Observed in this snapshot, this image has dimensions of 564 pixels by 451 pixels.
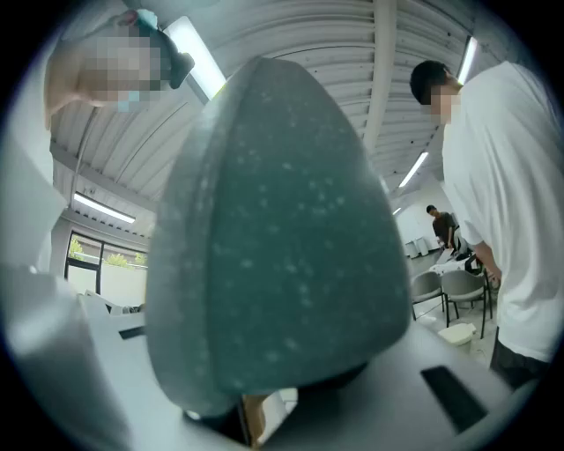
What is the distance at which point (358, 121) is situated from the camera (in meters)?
1.534

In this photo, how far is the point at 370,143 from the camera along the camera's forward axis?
5.607 ft

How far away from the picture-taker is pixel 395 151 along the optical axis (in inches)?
84.26

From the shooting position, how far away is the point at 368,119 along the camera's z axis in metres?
1.436

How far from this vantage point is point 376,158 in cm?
233.3

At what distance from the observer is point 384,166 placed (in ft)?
8.586

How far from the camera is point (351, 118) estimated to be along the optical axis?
147.8 centimetres

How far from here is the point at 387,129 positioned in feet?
5.424

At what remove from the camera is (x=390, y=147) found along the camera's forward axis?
6.703 feet
